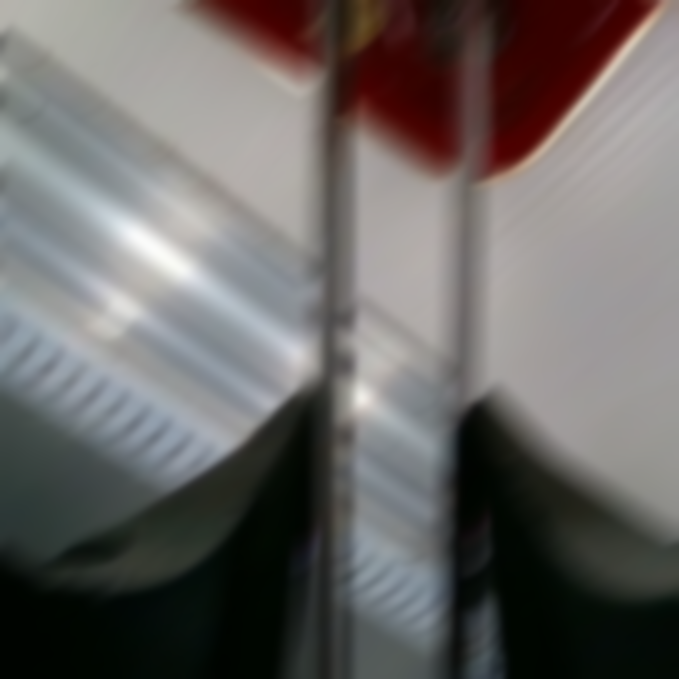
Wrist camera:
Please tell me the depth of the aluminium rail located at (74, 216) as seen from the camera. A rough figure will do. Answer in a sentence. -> Along the camera's viewing axis, the aluminium rail located at (74, 216) is 11 inches out.
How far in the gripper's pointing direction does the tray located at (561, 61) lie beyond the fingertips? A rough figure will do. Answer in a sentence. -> Along the tool axis, the tray located at (561, 61) sits beyond the tool tip by 6 inches.
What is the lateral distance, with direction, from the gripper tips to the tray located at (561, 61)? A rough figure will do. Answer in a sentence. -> The side-to-side move that centers the gripper on the tray located at (561, 61) is 2 inches right.
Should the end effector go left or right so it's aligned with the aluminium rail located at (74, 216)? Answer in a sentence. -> To center on the aluminium rail located at (74, 216), the arm must translate left.
